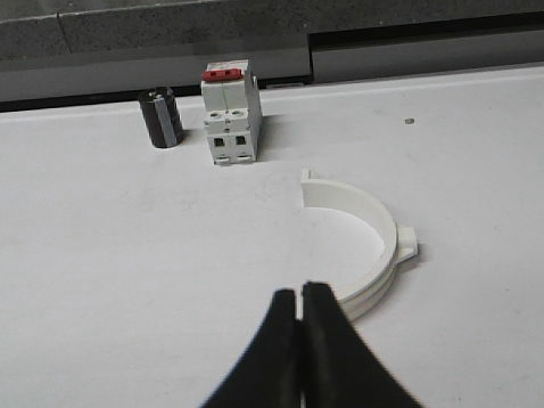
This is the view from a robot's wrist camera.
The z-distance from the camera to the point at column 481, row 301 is 0.309 m.
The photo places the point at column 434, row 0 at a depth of 0.481 m.
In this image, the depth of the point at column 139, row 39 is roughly 0.533 m.
